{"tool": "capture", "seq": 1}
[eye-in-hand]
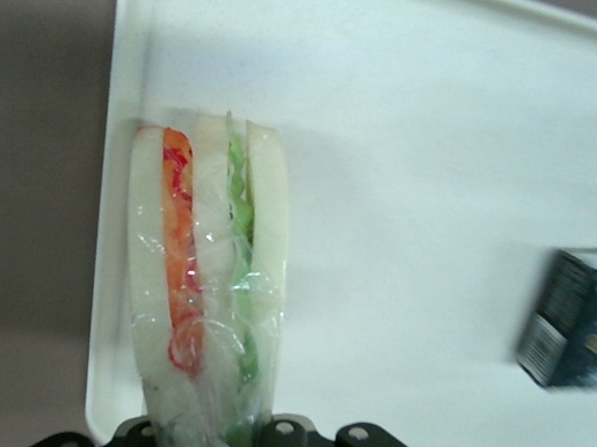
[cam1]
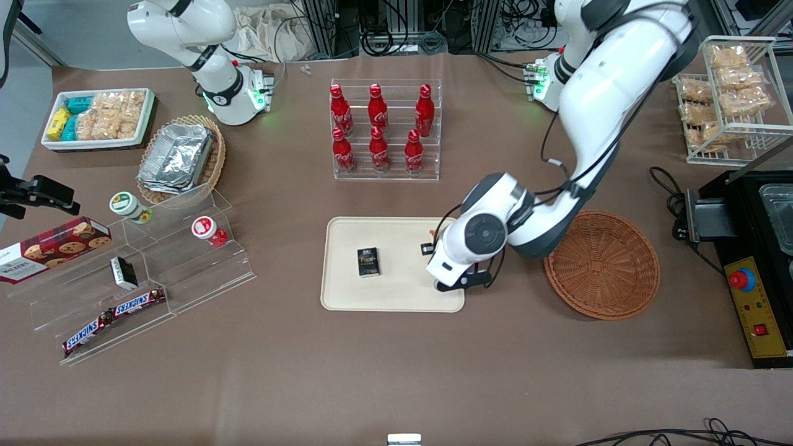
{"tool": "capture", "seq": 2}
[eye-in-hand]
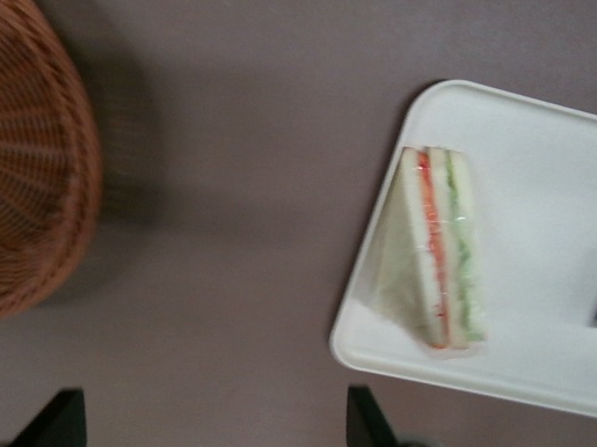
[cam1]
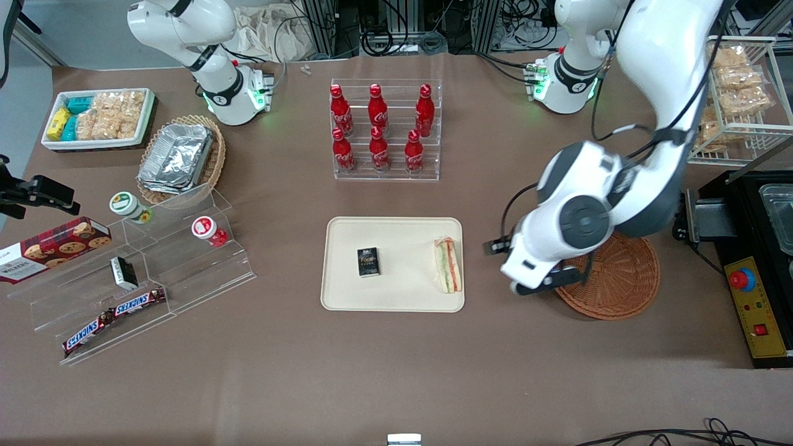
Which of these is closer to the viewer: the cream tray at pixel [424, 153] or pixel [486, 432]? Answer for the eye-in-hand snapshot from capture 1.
cream tray at pixel [424, 153]
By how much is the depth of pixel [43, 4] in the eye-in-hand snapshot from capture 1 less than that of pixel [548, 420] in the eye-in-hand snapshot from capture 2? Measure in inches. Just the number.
10.7
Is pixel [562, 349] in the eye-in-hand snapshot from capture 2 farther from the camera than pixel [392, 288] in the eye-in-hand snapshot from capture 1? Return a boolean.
True
